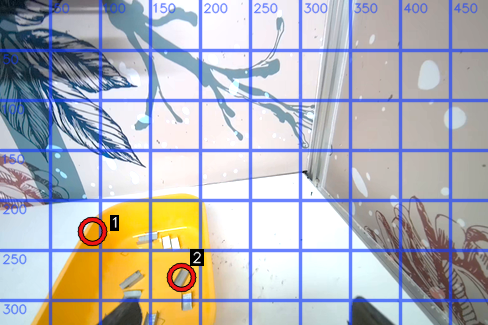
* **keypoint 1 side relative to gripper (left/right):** Left
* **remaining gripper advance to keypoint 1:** 178 mm
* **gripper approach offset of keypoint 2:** 149 mm
